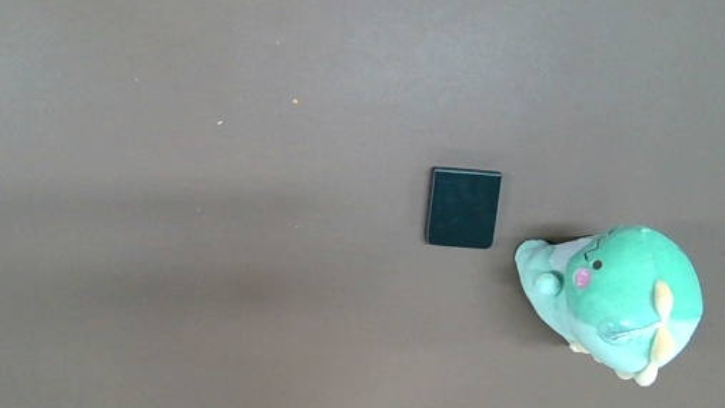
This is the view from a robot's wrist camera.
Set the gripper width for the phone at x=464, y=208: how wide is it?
77 mm.
